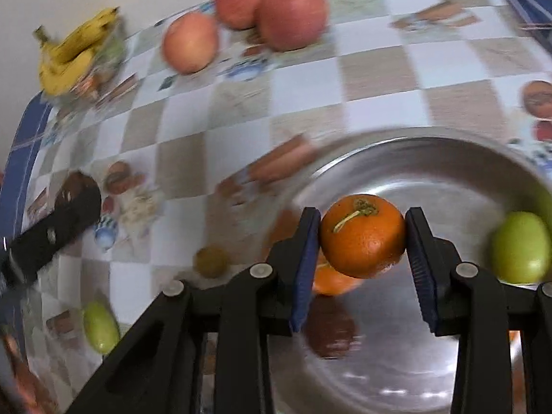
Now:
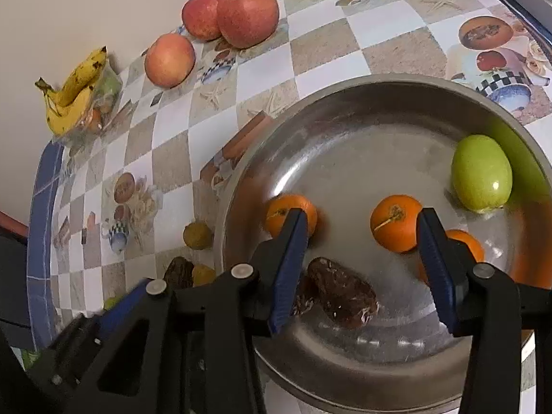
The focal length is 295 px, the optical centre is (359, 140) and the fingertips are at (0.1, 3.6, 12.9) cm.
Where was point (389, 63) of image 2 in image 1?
[450, 112]
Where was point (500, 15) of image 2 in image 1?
out of view
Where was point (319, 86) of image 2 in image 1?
[373, 122]
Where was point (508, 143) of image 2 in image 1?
[550, 218]
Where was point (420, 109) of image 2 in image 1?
[475, 171]
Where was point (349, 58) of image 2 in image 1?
[408, 95]
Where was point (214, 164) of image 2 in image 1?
[236, 181]
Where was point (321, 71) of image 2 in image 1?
[375, 103]
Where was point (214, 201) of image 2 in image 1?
[231, 225]
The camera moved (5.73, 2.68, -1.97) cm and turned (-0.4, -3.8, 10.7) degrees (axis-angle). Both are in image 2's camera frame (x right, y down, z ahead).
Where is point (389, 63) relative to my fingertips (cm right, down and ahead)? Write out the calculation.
Same point in image 1: (450, 112)
Lens distortion: small
Corrected for the turn = (450, 112) rotated by (0.4, 3.8, -10.7) degrees = (465, 91)
Shift in x = 465 − 389 = 76 px
Pixels from centre = 465 − 359 = 106 px
Depth = (focal length × move right − pixels from centre × move ahead) ÷ shift = (295 × 5.73 − 106 × (-1.97)) ÷ 76 = (1690.35 − (-208.82)) ÷ 76 = 1899.17 ÷ 76 = 25.0 cm
Right of the camera ≈ 2.7 cm
Down from the camera ≈ -6.7 cm
Offset = (right, down, depth) − fingertips = (2.7, -6.7, 25.0) − (0.1, 3.6, 12.9) = (2.6, -10.3, 12.1) cm
Would closing now pinch that exact spot? no
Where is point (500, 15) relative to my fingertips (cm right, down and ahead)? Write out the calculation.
Same point in image 1: out of view, so can't triangulate
Depth ≈ 23.9 cm
Right of the camera ≈ 13.4 cm
Down from the camera ≈ -11.9 cm
Offset = (right, down, depth) − fingertips = (13.4, -11.9, 23.9) − (0.1, 3.6, 12.9) = (13.3, -15.5, 11.0) cm
Would closing now pinch that exact spot? no
